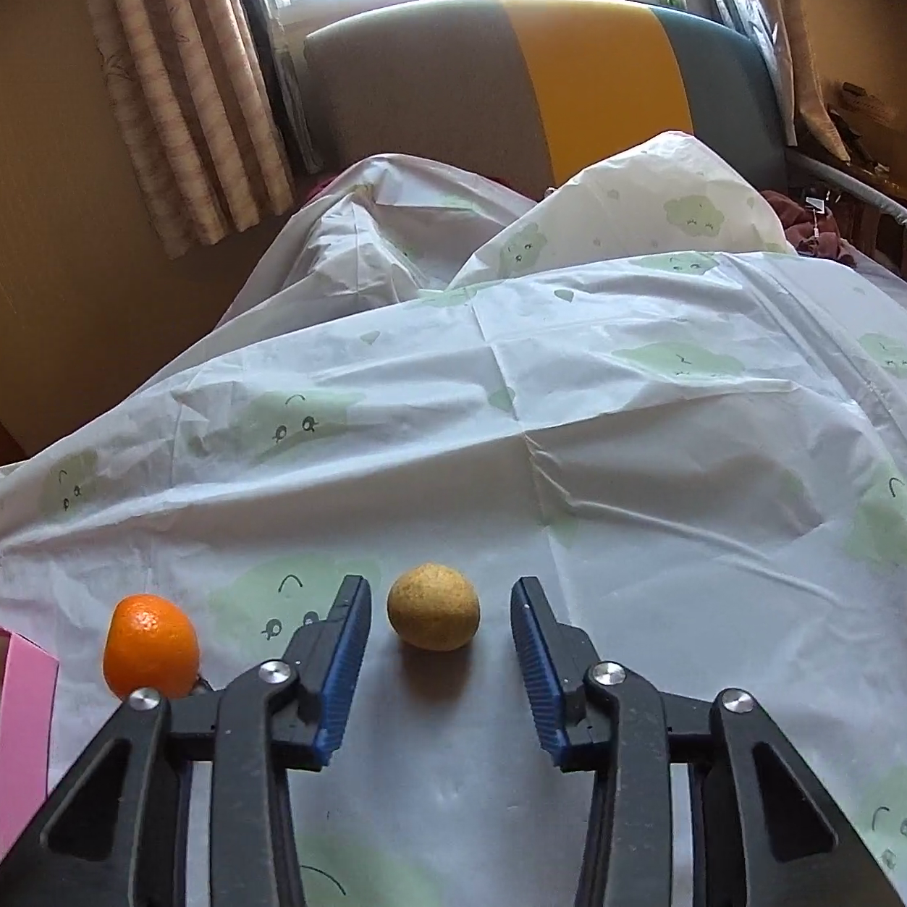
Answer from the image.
> If you trim the photo inward from its right edge, which gets cut off first, the mandarin seen at <151, 645> or the small tan fruit seen at <433, 605>?
the small tan fruit
> Which side of the mandarin seen at <151, 645>, left or right in the camera view, faces away from the small tan fruit seen at <433, 605>?
left
